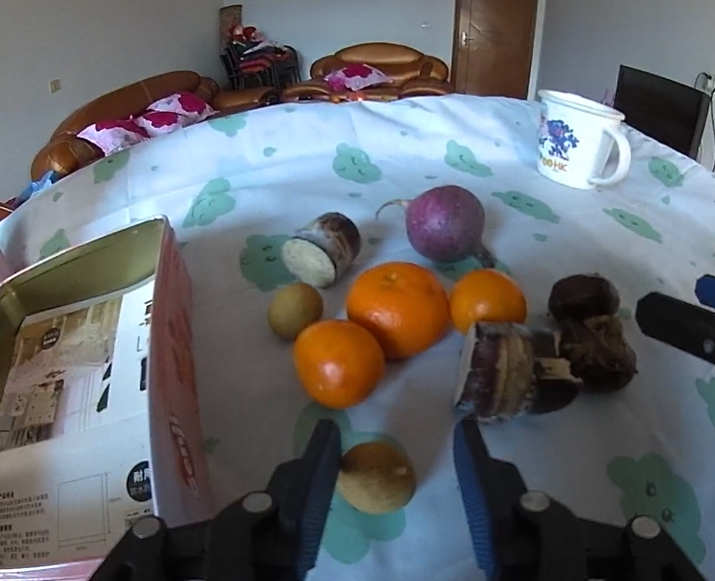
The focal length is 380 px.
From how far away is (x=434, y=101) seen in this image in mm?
417

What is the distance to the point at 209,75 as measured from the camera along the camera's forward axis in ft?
10.95

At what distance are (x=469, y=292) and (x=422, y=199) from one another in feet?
0.26

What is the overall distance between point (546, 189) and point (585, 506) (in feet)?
1.05

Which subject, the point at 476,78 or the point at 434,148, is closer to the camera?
the point at 434,148

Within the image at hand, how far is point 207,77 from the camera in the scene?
10.556 feet

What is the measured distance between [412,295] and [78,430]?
0.18 m

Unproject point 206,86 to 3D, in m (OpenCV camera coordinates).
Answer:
(-1.462, -1.957, 3.017)

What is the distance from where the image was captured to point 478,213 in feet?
0.71

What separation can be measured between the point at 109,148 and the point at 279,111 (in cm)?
208.3

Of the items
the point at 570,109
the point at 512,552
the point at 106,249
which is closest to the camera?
the point at 512,552

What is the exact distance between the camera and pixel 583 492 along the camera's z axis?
11.3 cm

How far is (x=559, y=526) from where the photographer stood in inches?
2.24

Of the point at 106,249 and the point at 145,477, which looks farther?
the point at 106,249

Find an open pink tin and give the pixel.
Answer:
[54, 383]

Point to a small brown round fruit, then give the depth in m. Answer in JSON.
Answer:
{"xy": [377, 477], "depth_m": 0.110}

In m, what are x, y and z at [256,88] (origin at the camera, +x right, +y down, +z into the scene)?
(-0.991, -1.943, 3.168)

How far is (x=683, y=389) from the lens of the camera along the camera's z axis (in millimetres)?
143

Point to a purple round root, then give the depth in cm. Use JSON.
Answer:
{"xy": [448, 223], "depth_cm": 21.2}

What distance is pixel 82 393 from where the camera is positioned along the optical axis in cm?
16.3
